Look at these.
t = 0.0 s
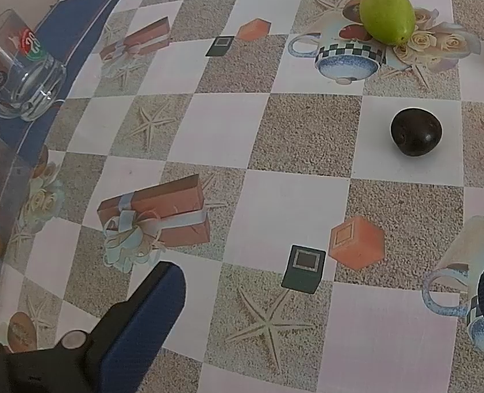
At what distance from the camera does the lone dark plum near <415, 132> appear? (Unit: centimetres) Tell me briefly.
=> I'd estimate 17.2cm.
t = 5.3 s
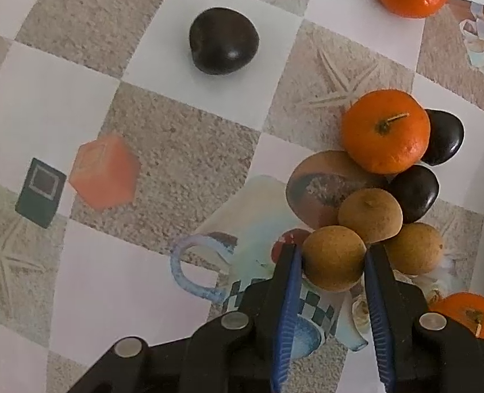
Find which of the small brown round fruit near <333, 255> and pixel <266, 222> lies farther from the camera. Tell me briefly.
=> Pixel <266, 222>.
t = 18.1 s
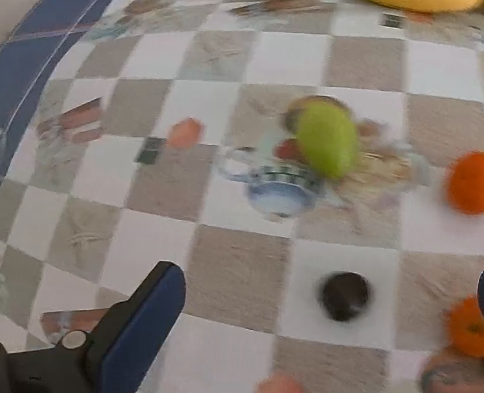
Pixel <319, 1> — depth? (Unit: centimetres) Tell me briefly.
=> It's about 31.2cm away.
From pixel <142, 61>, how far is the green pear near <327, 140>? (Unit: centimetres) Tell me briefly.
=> My estimate is 21.8cm.
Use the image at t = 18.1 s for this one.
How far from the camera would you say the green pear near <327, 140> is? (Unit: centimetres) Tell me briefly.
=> 20.6cm.
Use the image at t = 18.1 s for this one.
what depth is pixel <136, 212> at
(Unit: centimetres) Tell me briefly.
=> That's 25.9cm.
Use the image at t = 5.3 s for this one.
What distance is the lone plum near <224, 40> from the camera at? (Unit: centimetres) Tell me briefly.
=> 12.7cm or so.
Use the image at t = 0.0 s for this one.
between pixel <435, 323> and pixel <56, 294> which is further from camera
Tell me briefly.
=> Looks like pixel <56, 294>.
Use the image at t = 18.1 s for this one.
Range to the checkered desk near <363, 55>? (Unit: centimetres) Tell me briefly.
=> The checkered desk near <363, 55> sits about 26.4cm away.
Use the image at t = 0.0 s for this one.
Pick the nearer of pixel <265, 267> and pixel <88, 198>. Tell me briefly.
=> Pixel <265, 267> is closer.
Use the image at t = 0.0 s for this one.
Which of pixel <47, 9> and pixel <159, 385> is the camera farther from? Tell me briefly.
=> Pixel <47, 9>, by depth.
